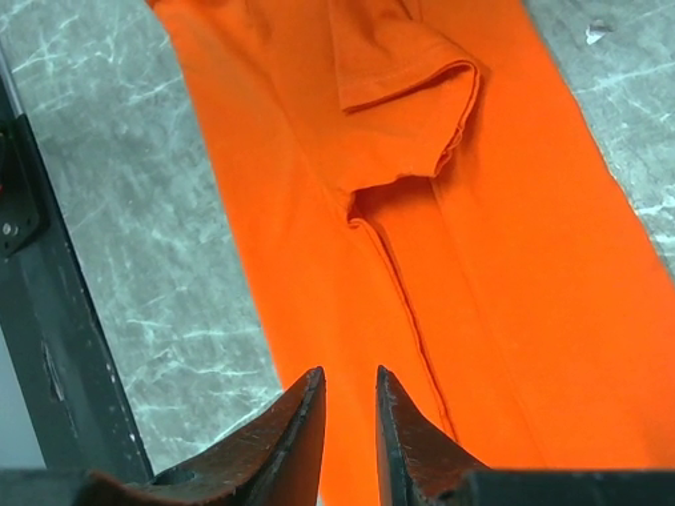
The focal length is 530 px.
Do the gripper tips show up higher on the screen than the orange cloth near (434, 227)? no
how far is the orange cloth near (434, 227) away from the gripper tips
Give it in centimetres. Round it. 17
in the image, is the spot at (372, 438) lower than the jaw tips yes
